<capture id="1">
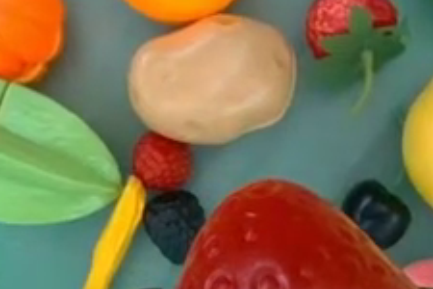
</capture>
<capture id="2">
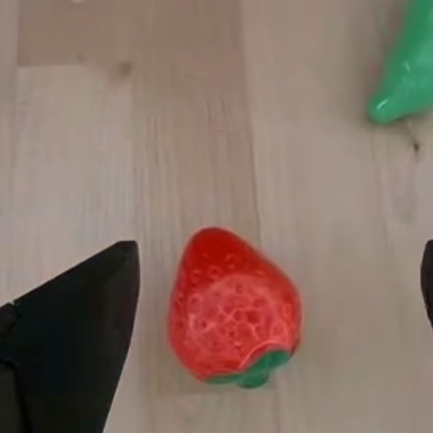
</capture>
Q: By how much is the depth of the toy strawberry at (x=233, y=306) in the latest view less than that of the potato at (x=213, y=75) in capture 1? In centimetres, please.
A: 6.0
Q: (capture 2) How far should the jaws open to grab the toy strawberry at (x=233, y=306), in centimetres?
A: 3.9
